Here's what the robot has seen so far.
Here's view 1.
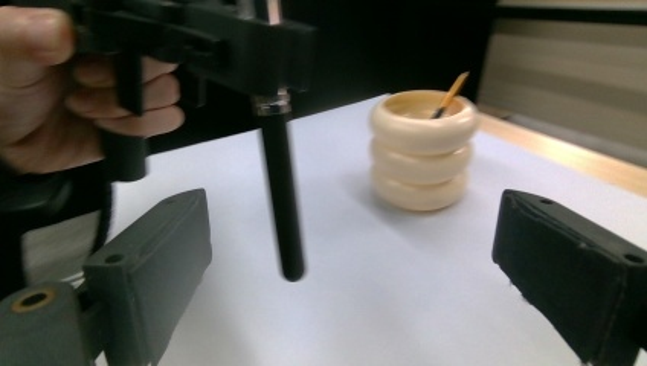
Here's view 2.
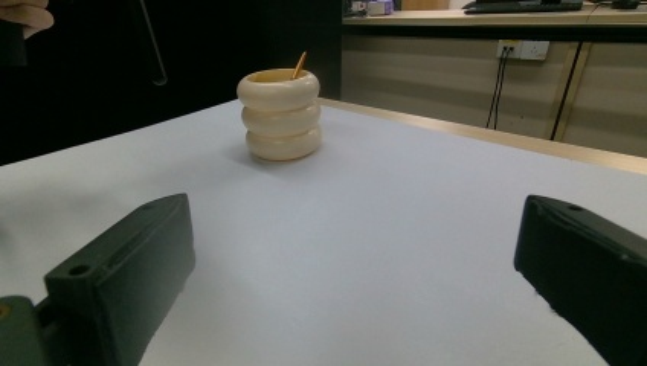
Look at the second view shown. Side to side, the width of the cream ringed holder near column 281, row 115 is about 9.6cm.
